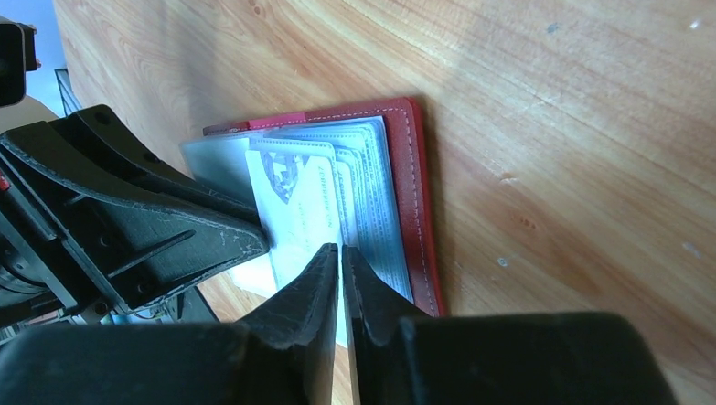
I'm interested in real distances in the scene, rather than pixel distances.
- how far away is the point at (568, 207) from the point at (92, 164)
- 19.7 centimetres.
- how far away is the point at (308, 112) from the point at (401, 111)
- 5.1 centimetres.
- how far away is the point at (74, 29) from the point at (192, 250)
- 38.0 centimetres.
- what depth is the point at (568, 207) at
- 10.1 centimetres.
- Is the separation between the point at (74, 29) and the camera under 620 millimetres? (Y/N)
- Y.
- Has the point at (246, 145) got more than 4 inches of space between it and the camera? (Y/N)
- Y.
